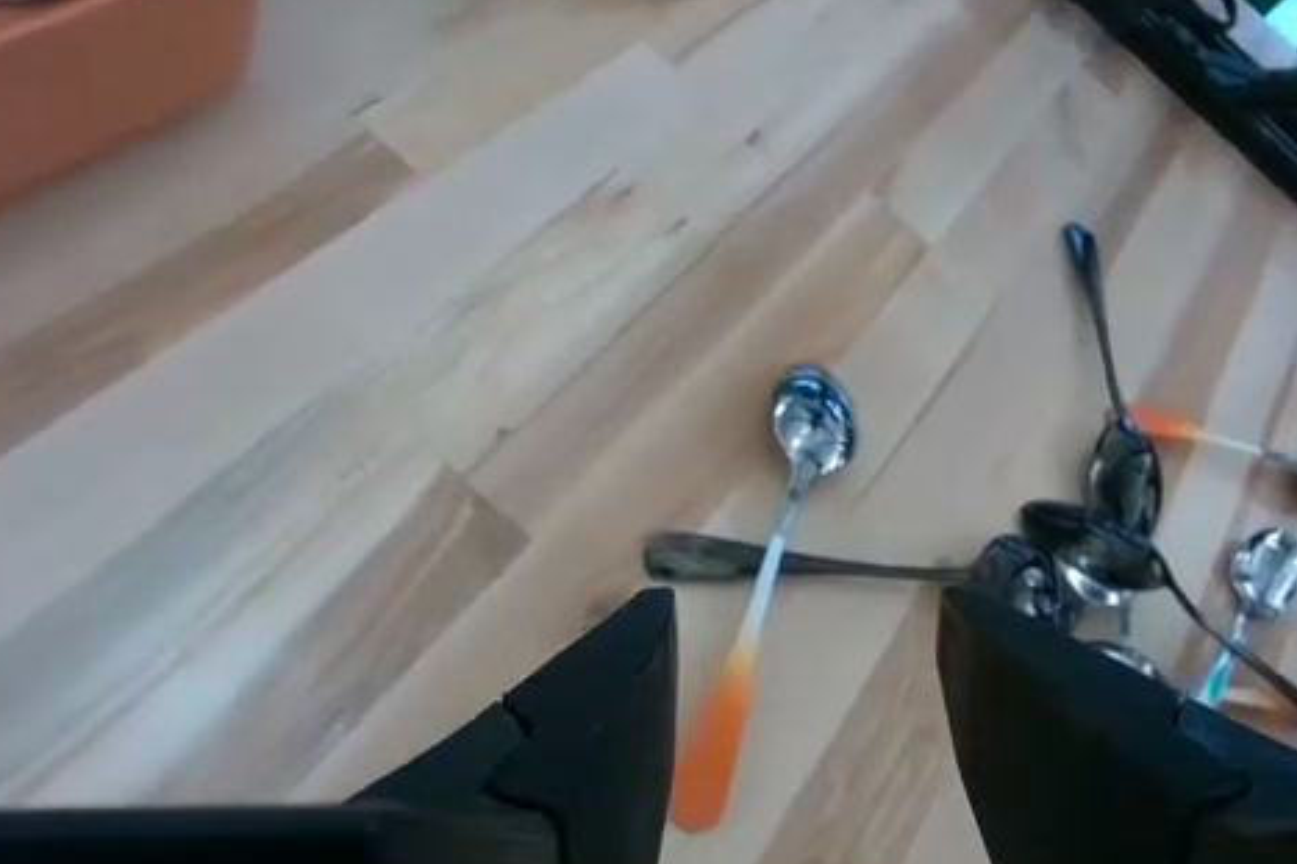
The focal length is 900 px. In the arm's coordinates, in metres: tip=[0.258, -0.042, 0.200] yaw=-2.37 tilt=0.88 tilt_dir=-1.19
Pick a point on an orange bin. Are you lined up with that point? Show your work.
Orange bin: pixel (12, 87)
Spot straight below the gripper: (486, 794)
Gap right in the image ≈ -0.161 m
Gap up in the image ≈ 0.172 m
Image right, in the arm's axes = (cos(yaw), sin(yaw)) = (cos(-2.37), sin(-2.37)) = (-0.717, -0.697)
Image up, in the arm's axes = (-sin(yaw), cos(yaw)) = (0.697, -0.717)
Move = gap right · image right + gap up · image up = -0.161 · (-0.717, -0.697) + 0.172 · (0.697, -0.717) = (0.235, -0.011) m
New position = tip + move = (0.258, -0.042) + (0.235, -0.011) = (0.493, -0.053) m
Distance to move = √(0.235² + (-0.011)²) = 0.235 m
Lined up (within 0.02 m)? 0.235 ≥ 0.02, so no
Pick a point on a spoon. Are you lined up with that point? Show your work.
Spoon: pixel (815, 412)
Spot straight below the gripper: (486, 794)
Gap right in the image ≈ 0.117 m
Gap up in the image ≈ 0.156 m
Image right, in the arm's axes = (cos(yaw), sin(yaw)) = (cos(-2.37), sin(-2.37)) = (-0.717, -0.697)
Image up, in the arm's axes = (-sin(yaw), cos(yaw)) = (0.697, -0.717)
Move = gap right · image right + gap up · image up = 0.117 · (-0.717, -0.697) + 0.156 · (0.697, -0.717) = (0.025, -0.193) m
New position = tip + move = (0.258, -0.042) + (0.025, -0.193) = (0.283, -0.235) m
Distance to move = √(0.025² + (-0.193)²) = 0.195 m
Lined up (within 0.02 m)? 0.195 ≥ 0.02, so no
